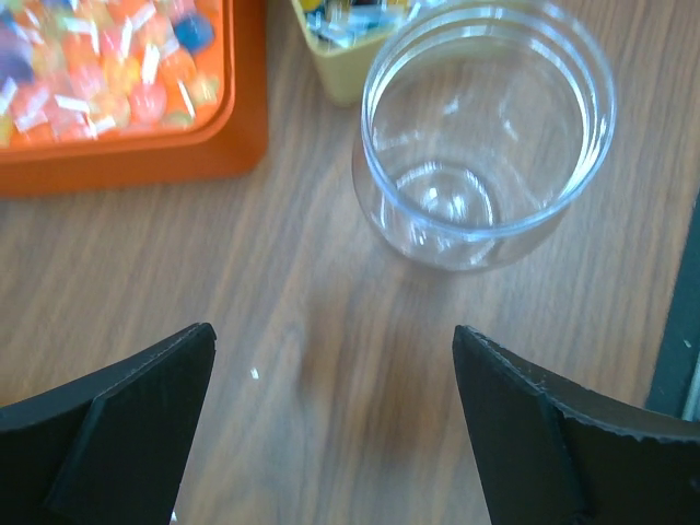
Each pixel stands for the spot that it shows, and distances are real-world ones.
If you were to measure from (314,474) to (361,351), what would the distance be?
6.9 centimetres

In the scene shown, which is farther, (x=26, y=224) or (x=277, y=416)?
(x=26, y=224)

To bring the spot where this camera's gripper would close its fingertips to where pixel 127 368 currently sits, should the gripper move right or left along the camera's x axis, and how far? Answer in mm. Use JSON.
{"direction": "left", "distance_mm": 47}

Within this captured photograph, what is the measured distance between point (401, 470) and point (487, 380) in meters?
0.131

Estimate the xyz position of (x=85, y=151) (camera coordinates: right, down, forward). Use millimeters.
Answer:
(-130, -55, 202)

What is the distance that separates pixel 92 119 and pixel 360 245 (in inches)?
6.90

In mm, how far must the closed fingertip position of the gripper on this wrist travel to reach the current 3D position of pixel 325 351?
84

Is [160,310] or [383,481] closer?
[383,481]

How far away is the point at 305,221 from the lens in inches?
9.34

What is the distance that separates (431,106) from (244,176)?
0.369 feet

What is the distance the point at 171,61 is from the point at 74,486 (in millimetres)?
244

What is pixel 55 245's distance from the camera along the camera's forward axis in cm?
25.1

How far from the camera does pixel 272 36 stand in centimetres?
25.1

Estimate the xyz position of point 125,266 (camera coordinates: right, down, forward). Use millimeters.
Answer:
(-134, 0, 245)

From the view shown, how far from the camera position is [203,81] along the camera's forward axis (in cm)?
24.8

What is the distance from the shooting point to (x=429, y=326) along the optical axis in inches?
8.85

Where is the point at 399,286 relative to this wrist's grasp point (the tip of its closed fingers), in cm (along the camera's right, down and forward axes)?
(3.1, -1.4, 8.0)

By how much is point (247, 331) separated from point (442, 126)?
0.512ft

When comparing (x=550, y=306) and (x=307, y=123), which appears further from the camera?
(x=307, y=123)

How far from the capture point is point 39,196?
255 millimetres

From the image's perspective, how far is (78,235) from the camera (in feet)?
0.820

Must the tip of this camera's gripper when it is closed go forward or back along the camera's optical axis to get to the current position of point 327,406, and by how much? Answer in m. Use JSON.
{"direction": "forward", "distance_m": 0.078}

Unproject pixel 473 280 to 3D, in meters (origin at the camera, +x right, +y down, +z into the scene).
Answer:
(0.061, 0.008, 0.225)

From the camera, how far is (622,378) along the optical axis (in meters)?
0.213

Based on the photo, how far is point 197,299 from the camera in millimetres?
239
